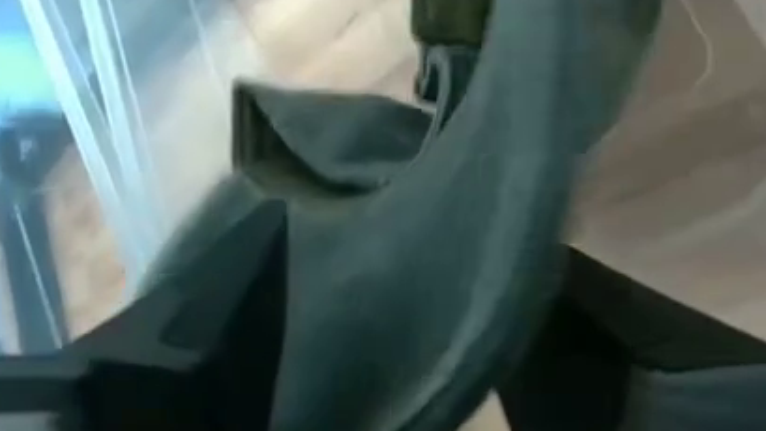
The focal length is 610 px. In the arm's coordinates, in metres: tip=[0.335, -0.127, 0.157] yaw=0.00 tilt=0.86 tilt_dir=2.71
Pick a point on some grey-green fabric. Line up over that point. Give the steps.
Grey-green fabric: pixel (446, 240)
Going straight down, the gripper lands at: (683, 170)
Error right in the picture ≈ 0.023 m (measured parallel to the ground, though from here the point appears left of the landing spot)
Error up in the picture ≈ 0.005 m (measured parallel to the ground, though from here the point appears below the landing spot)
Picture right, in the arm's axes = (cos(yaw), sin(yaw)) = (cos(0.00), sin(0.00)) = (1.000, 0.000)
Picture up, in the arm's axes = (-sin(yaw), cos(yaw)) = (0.000, 1.000)
Move = error right * picture right + error up * picture up = 0.023 * (1.000, 0.000) + 0.005 * (0.000, 1.000) = (0.023, 0.005) m
Goal = tip + move = (0.335, -0.127) + (0.023, 0.005) = (0.358, -0.122) m
Distance to move = sqrt(0.023^2 + 0.005^2) = 0.024 m
Lined up before moving (within 0.02 m)? 0.024 >= 0.02, so no
